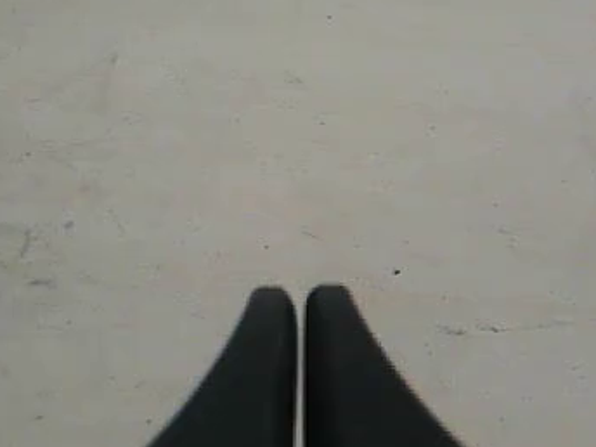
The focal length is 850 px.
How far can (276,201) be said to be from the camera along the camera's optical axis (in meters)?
0.414

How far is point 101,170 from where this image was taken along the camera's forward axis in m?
0.428

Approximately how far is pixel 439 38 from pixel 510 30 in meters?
0.051

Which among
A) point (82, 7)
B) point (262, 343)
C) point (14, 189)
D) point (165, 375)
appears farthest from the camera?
point (82, 7)

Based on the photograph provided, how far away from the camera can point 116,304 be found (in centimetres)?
36.5

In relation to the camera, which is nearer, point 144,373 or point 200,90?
point 144,373

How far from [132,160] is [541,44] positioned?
0.896 ft

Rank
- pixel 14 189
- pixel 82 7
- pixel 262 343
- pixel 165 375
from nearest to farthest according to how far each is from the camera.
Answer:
pixel 262 343, pixel 165 375, pixel 14 189, pixel 82 7

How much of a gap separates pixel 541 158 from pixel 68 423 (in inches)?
10.49

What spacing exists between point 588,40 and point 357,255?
10.11 inches

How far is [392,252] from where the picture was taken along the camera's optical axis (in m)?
0.391

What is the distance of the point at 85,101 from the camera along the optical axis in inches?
18.62

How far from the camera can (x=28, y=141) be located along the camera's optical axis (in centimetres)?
44.4

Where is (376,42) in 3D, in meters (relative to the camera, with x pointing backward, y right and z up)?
(-0.531, 0.050, 0.114)

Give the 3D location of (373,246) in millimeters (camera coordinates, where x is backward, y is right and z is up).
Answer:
(-394, 34, -11)

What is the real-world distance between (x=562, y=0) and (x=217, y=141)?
0.939 ft

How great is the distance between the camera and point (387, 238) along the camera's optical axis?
0.398 metres

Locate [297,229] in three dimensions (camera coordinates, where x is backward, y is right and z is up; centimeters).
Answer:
(-40.0, 0.0, -0.3)

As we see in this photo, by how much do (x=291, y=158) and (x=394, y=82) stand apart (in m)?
0.095

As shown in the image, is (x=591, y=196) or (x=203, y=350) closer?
(x=203, y=350)

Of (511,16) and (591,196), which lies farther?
(511,16)

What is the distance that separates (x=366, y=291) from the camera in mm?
373

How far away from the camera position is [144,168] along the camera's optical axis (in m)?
0.430
